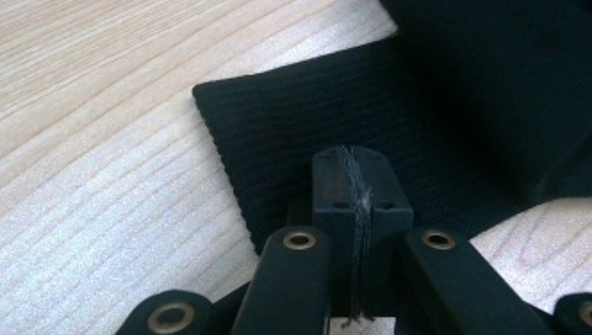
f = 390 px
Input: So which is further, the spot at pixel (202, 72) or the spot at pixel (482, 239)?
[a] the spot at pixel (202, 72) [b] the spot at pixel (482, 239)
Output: a
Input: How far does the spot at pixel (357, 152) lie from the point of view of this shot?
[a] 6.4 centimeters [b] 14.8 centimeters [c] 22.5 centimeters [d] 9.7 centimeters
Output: d
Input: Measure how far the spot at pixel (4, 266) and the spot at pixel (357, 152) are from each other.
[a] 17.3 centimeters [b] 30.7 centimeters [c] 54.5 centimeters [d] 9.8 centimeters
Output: d
